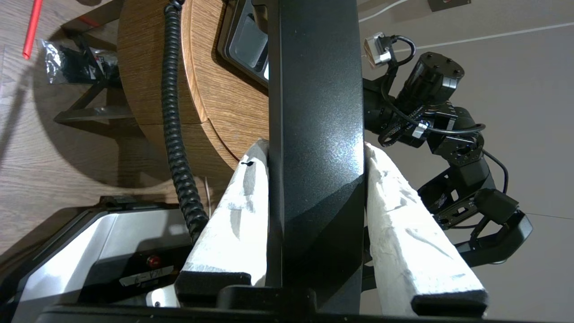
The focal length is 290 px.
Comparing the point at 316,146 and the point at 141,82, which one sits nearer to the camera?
the point at 316,146

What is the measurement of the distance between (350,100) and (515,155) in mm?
974

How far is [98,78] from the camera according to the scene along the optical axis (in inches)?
30.97

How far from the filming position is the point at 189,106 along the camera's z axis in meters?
0.35

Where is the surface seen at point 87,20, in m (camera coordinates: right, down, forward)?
(-0.453, -0.329, 0.652)

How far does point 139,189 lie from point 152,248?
0.30 meters

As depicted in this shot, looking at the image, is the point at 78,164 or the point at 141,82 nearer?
the point at 141,82

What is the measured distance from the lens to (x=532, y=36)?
813 millimetres

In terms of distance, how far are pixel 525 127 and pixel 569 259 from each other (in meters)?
0.37

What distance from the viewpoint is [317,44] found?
97 mm

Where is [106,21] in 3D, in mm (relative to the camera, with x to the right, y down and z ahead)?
(-389, -310, 618)

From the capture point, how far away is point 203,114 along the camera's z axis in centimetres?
35.8

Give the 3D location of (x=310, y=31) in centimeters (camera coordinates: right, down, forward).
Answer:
(0.8, -4.5, 9.7)

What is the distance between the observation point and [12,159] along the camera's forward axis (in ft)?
2.18

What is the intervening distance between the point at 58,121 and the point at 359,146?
34.37 inches

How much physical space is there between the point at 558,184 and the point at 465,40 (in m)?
0.49

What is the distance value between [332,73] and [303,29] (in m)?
0.02

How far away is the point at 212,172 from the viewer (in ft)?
1.43

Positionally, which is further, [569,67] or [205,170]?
[569,67]

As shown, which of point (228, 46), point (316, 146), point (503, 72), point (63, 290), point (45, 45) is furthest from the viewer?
point (503, 72)

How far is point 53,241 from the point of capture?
1.878 feet

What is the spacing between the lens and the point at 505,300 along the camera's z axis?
851 millimetres

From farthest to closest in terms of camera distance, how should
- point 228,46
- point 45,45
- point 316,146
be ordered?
point 45,45
point 228,46
point 316,146
